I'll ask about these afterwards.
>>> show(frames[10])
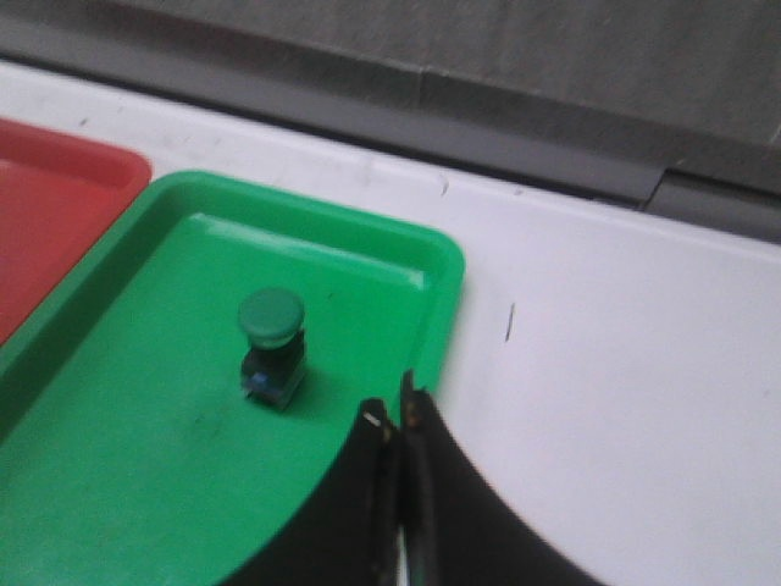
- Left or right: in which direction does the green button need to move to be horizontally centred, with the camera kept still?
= right
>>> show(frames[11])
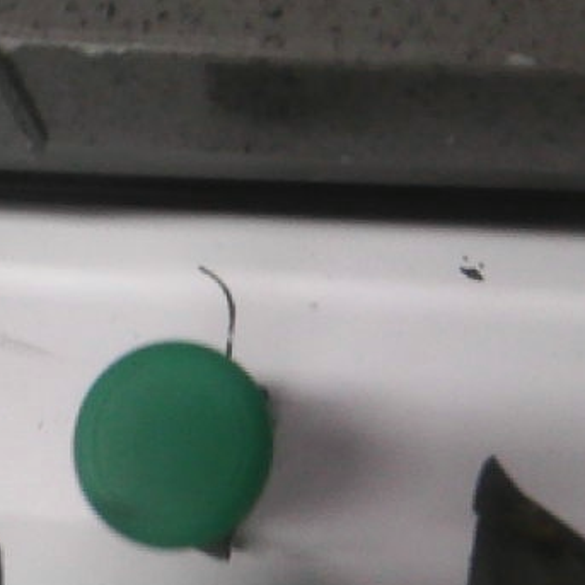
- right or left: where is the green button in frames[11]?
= left
